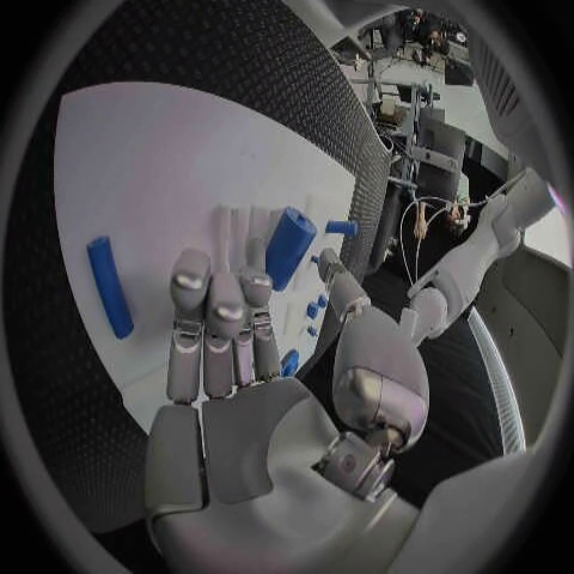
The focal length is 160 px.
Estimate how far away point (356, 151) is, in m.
0.254
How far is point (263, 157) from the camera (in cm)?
12.4
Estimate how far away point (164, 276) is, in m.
0.097
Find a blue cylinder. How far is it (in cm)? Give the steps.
Pixel: (291, 246)
Edges: (269, 241), (301, 257)
Span in the image = sqrt((301 - 269)^2 + (257 - 241)^2) = 36 px
Real span: about 3.3 cm
Distance from the camera = focal length * real span / span in the image = 160 * 3.3 / 36 = 14.7 cm
